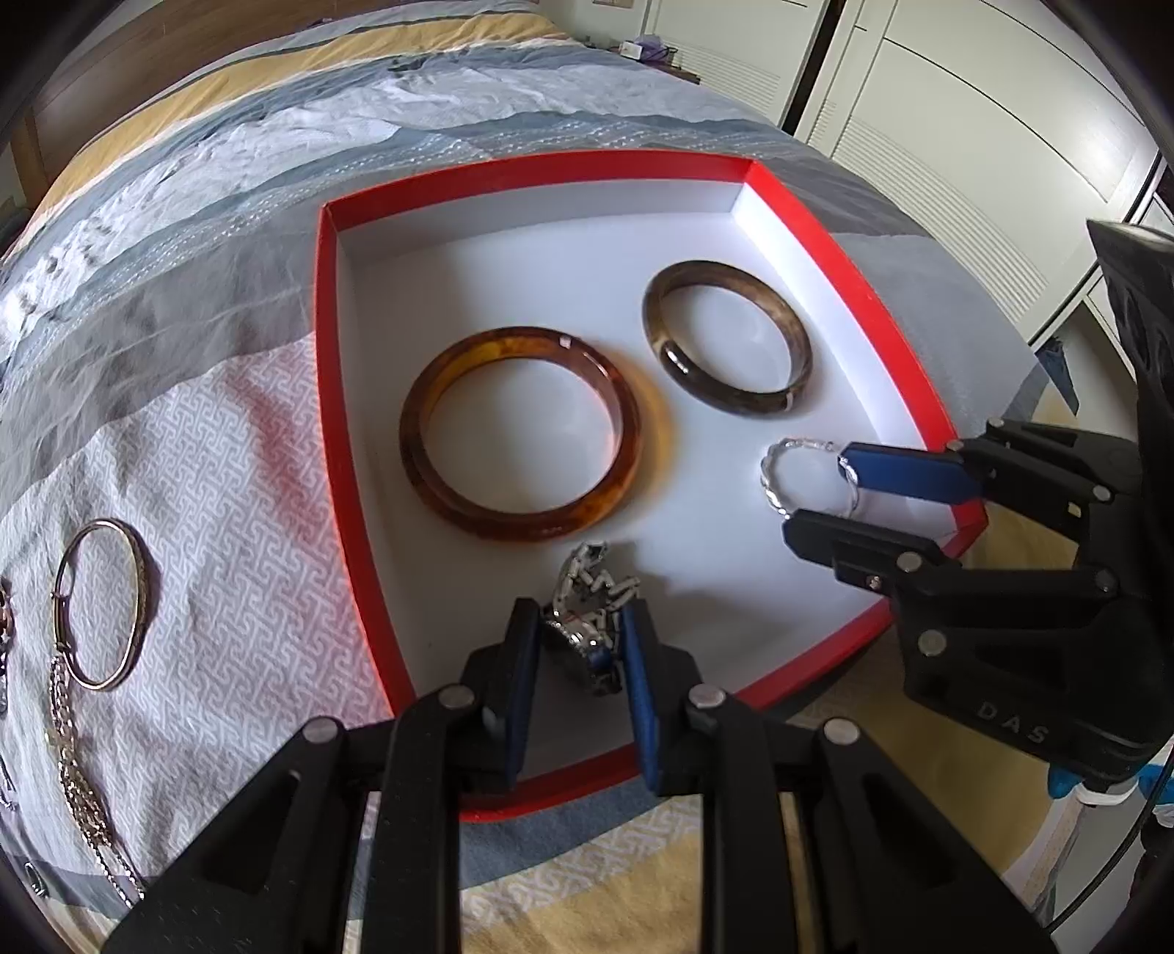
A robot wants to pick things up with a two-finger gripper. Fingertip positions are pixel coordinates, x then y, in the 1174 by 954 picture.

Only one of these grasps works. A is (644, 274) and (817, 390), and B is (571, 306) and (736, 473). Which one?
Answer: A

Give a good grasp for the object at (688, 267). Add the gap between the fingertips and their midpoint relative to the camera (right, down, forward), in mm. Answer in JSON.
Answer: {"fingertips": [[633, 283], [816, 390]], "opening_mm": 90, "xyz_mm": [61, -67, 173]}

